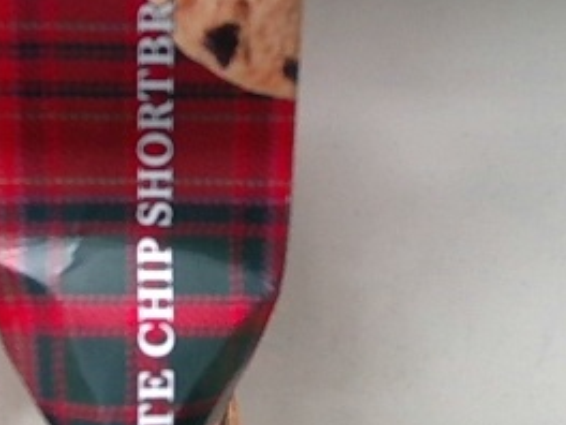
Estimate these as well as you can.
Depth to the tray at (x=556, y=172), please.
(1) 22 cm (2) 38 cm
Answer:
1
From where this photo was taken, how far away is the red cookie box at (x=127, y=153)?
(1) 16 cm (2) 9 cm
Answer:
2
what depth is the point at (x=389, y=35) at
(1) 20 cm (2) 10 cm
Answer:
1
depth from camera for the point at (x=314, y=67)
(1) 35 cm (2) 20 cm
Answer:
2
